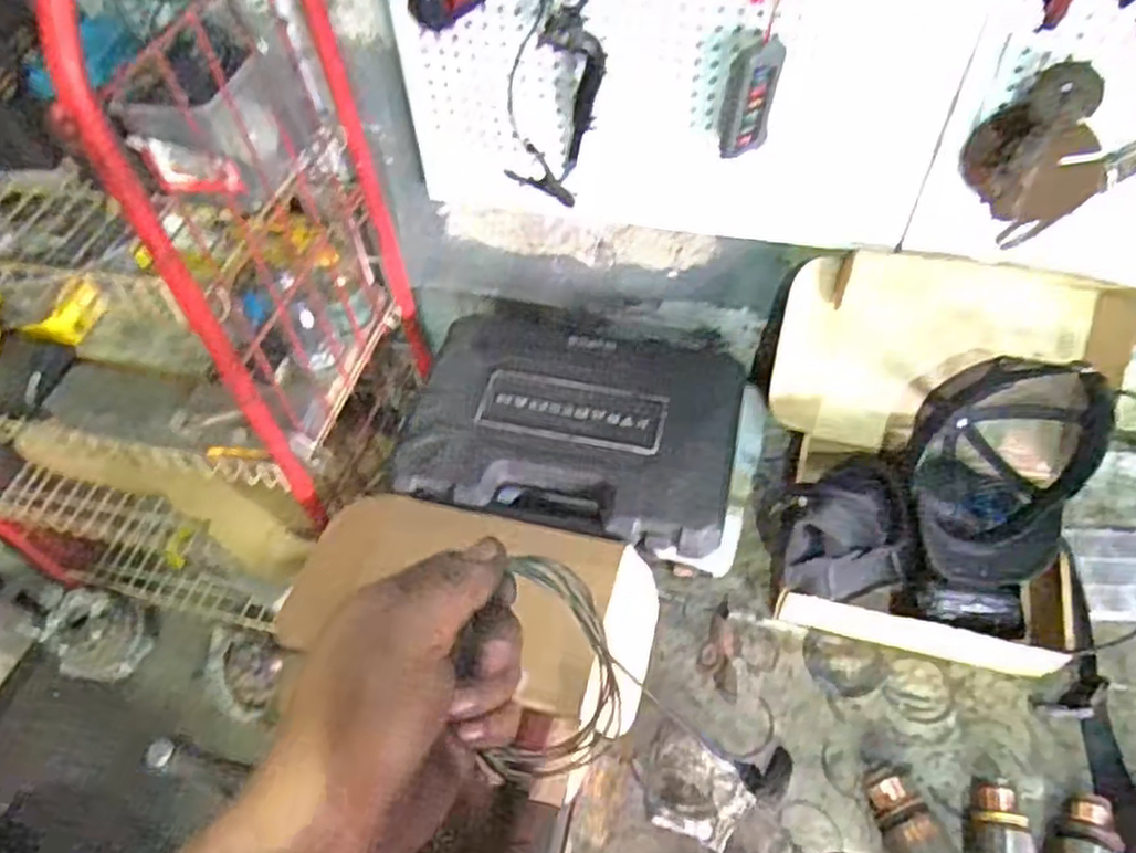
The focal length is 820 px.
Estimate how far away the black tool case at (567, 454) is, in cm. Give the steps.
Edge pixels: (422, 386), (735, 466)
Physical span ≈ 38.1 cm
Span in the image = √((735 - 422)² + (466 - 386)²) = 323 px
Distance from the camera = focal length · physical span / span in the image = 820 · 38.1 / 323 = 96.7 cm
